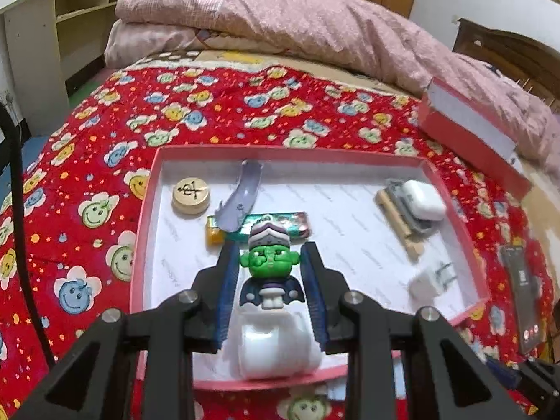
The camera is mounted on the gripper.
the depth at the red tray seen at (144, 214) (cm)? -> 16 cm
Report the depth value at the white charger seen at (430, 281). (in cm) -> 16 cm
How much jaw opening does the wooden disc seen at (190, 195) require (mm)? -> 30 mm
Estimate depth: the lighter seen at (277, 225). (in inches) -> 5 in
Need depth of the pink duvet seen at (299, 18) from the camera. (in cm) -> 57 cm
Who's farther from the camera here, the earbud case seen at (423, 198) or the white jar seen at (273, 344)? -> The earbud case
